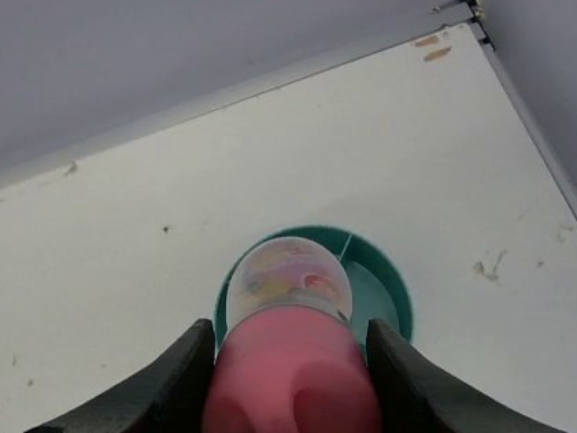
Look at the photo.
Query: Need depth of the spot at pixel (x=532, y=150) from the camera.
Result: 53.2 cm or so.
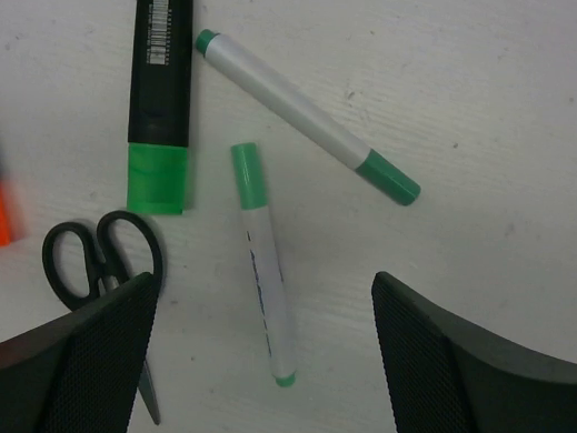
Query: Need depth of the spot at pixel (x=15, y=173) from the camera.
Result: 21.1 cm or so.
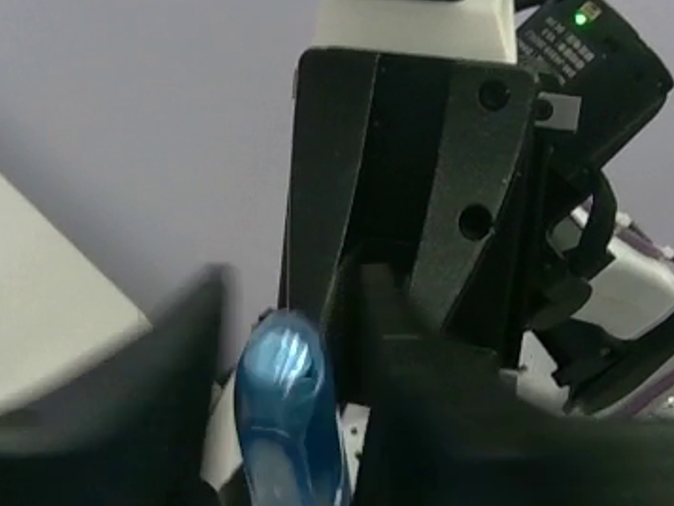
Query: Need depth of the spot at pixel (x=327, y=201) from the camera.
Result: 18.2 cm or so.
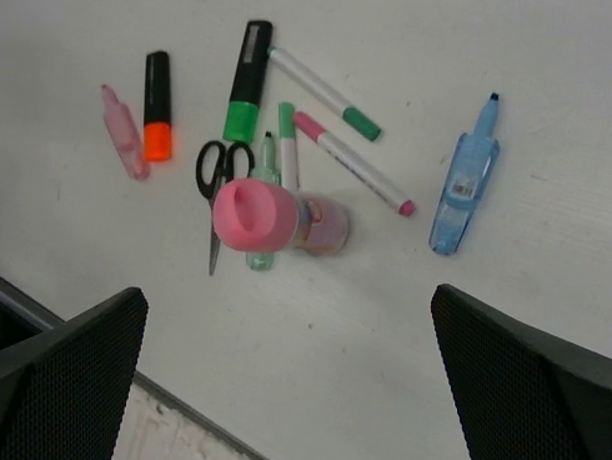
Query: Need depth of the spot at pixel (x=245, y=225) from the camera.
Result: 26.3 cm or so.
